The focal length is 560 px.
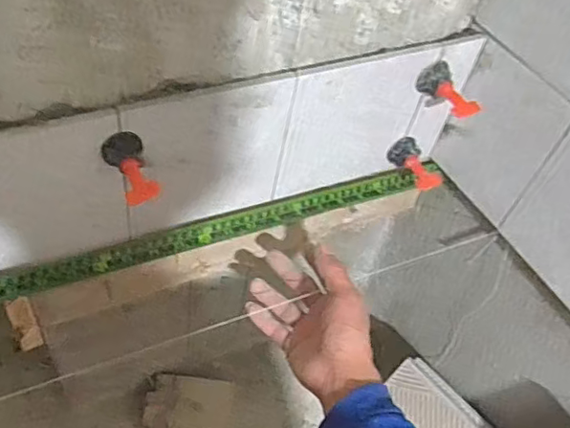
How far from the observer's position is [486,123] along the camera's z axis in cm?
57.6

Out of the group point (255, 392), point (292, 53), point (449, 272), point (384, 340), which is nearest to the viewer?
point (292, 53)

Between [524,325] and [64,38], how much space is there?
535 millimetres

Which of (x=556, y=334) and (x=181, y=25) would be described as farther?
(x=556, y=334)

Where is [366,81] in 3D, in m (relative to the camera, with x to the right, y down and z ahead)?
(0.069, -0.114, 0.510)

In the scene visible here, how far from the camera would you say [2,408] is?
2.430 feet

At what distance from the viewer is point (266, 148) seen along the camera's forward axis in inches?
20.16

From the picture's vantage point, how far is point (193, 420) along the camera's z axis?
762 millimetres

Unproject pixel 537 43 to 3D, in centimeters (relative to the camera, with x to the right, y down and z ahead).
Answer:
(21.0, -14.2, 51.1)

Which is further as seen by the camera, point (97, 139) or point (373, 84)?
point (373, 84)

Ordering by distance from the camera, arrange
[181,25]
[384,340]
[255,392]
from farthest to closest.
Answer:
[384,340] → [255,392] → [181,25]

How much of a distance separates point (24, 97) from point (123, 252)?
16.3cm

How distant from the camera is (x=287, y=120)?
497 millimetres

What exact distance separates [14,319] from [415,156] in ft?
1.407

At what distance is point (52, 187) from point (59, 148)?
0.124ft

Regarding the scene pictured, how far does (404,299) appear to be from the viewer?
81.2 cm

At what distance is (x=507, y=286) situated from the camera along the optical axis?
0.625m

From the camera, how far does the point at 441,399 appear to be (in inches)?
28.30

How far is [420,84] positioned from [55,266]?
1.220 ft

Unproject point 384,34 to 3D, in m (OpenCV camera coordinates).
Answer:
(0.085, -0.156, 0.519)

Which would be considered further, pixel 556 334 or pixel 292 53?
pixel 556 334

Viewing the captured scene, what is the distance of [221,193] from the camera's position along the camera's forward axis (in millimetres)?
526

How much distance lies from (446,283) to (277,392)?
28.9 centimetres
